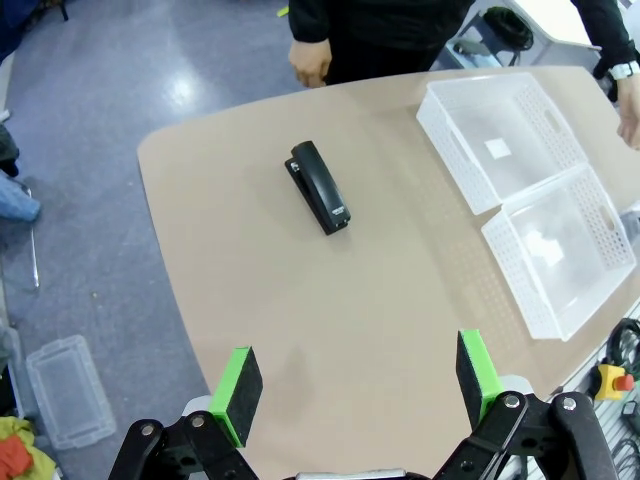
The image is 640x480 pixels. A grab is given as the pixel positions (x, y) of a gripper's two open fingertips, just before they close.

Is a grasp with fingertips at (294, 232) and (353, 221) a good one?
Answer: No

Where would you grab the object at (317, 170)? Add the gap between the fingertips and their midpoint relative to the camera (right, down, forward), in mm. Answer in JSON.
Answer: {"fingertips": [[288, 192], [347, 185]], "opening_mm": 79, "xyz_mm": [-4, -73, 463]}

